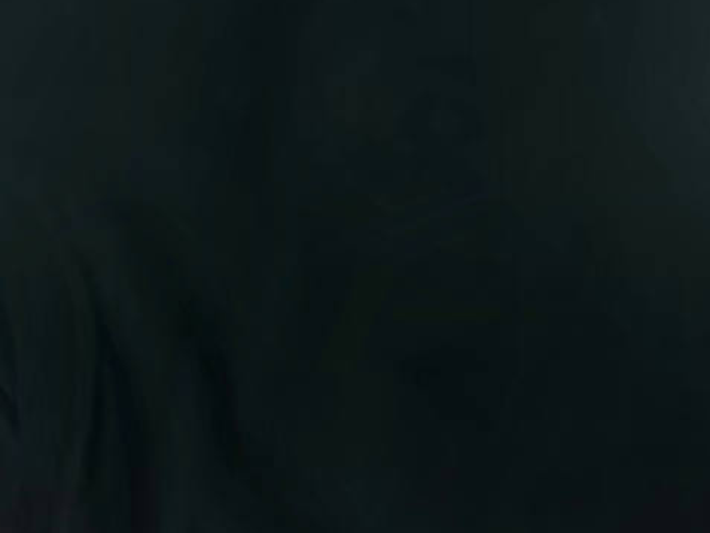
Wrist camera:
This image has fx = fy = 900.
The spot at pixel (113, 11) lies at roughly 26.2 centimetres from the camera.
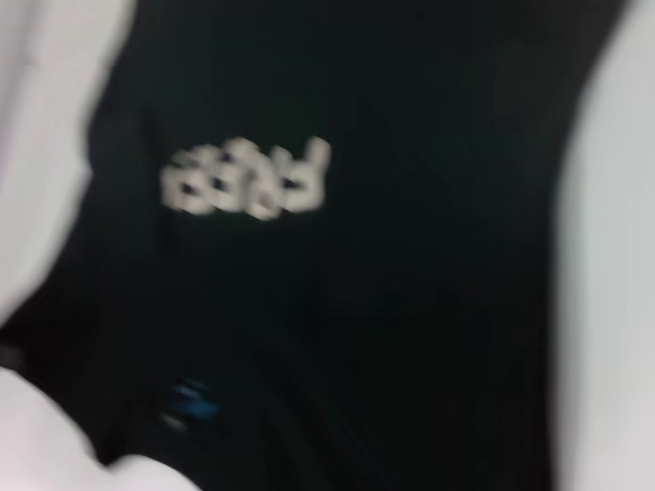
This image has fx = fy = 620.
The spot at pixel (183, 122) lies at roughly 53.3 centimetres from the camera.
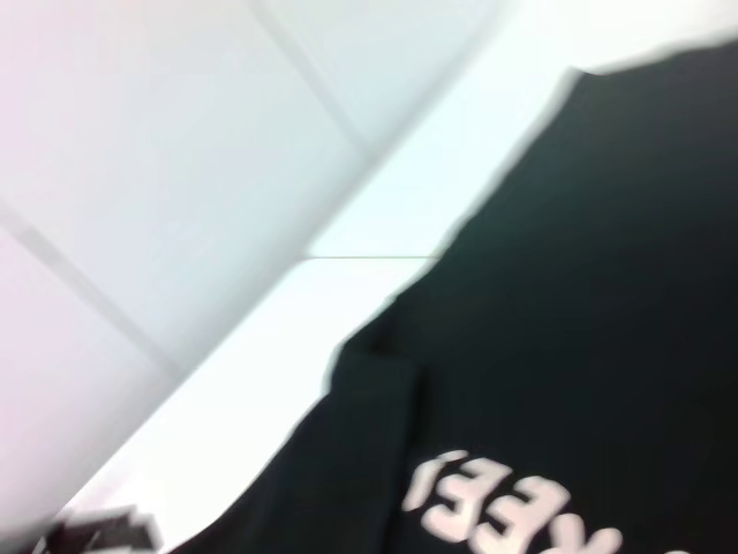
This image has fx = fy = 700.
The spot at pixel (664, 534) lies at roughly 31.6 centimetres from the camera.
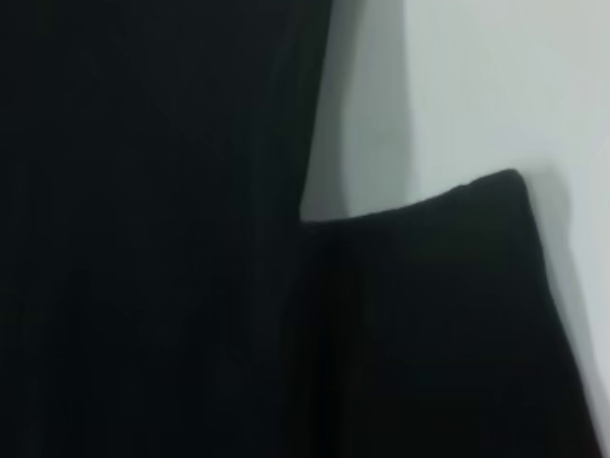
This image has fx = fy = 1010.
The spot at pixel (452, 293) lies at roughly 23.5 centimetres from the camera.
